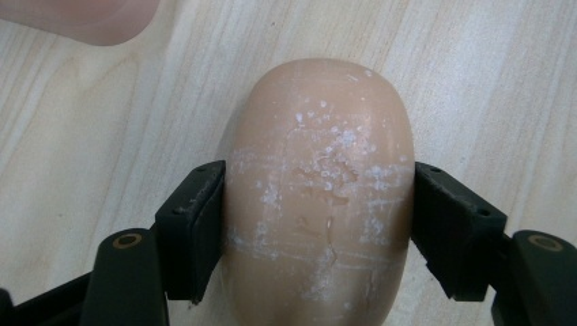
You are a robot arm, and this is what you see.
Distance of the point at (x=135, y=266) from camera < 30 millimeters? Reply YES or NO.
NO
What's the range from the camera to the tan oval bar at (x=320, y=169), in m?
About 0.072 meters.
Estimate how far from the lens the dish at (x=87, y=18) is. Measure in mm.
I'd estimate 92 millimeters.
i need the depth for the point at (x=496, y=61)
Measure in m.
I'd estimate 0.109 meters.
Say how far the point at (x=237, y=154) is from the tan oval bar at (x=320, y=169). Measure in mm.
Roughly 23 millimeters.
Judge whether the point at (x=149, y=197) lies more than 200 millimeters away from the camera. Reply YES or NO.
NO
